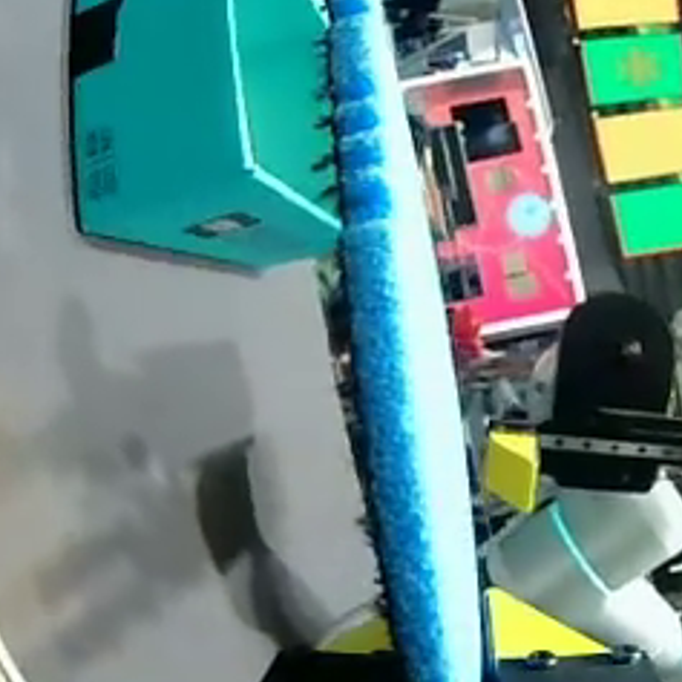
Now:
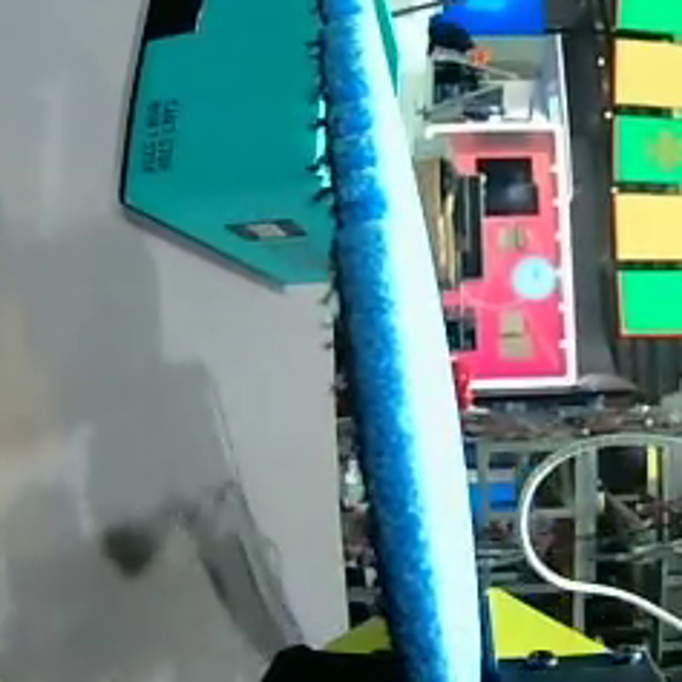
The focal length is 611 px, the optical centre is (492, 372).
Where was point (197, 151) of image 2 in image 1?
[135, 169]
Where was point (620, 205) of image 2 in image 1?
[602, 130]
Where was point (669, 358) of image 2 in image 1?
[676, 272]
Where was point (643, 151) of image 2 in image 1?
[615, 72]
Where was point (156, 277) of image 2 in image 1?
[126, 291]
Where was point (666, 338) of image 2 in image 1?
[670, 253]
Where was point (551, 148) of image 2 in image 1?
[523, 84]
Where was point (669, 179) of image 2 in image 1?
[646, 96]
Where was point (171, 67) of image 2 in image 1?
[99, 97]
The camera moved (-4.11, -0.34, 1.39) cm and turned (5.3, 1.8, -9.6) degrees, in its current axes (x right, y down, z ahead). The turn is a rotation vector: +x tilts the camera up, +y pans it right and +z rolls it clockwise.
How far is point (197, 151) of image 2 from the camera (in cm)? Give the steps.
In image 1: (135, 169)
Lens distortion: too large to triangulate
Depth: about 33.4 cm
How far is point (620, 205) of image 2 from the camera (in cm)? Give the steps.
In image 1: (602, 130)
Lens distortion: too large to triangulate
Depth: about 662.7 cm
